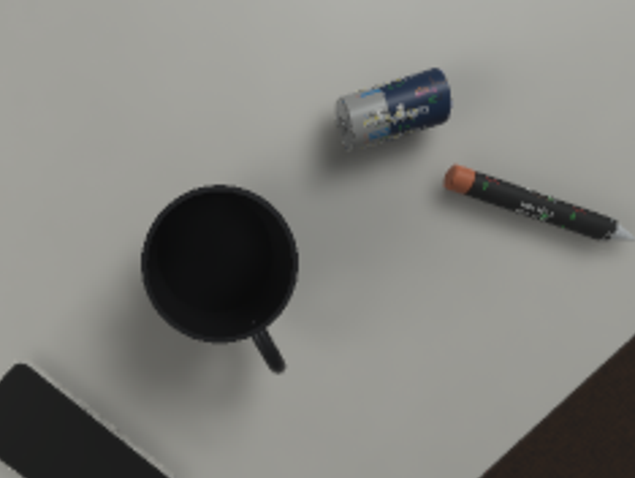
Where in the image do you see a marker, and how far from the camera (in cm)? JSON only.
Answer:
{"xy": [533, 205], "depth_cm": 40.9}

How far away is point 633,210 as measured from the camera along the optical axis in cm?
44.2

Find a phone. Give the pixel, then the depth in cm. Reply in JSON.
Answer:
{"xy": [69, 452], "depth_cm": 35.6}

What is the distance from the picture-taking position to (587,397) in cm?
113.2

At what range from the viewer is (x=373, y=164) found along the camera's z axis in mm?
402

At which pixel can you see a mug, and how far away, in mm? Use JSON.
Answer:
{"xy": [221, 267], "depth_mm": 379}

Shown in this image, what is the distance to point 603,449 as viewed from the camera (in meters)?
1.145

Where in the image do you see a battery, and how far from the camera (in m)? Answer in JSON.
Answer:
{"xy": [394, 109], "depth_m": 0.369}
